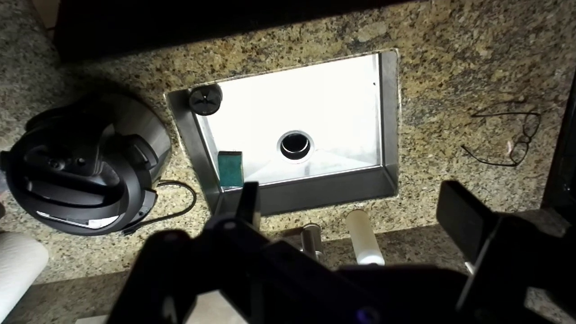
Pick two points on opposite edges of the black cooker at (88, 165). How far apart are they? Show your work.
Physical size ≈ 24.3 cm
Edges: (66, 105), (114, 232)
Size in pixels = √((114 - 66)² + (232 - 105)²) = 136 px
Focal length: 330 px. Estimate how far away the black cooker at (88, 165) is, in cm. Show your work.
Distance = focal length · physical size / size in pixels = 330 · 24.3 / 136 = 59.0 cm
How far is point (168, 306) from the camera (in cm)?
8.1
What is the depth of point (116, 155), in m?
0.566
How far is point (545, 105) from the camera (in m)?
0.801
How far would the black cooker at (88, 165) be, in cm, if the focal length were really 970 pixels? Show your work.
Distance = focal length · physical size / size in pixels = 970 · 24.3 / 136 = 173.3 cm
